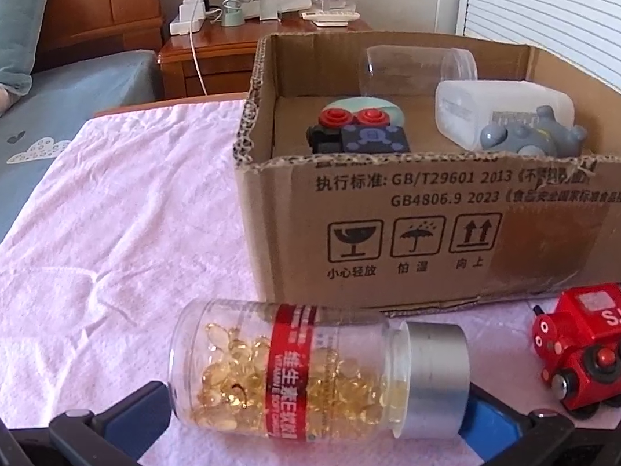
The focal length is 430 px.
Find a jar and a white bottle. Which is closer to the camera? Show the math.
Jar: pixel (251, 368), depth ≈ 12.4 cm
White bottle: pixel (467, 104), depth ≈ 24.7 cm
Depths: 12.4 < 24.7
Closer: jar
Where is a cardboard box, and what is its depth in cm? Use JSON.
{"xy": [434, 227], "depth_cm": 15.6}
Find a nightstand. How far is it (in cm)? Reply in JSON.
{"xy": [225, 52], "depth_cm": 76.5}
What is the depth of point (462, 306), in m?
0.188
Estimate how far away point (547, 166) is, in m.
0.140
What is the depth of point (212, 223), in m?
0.240
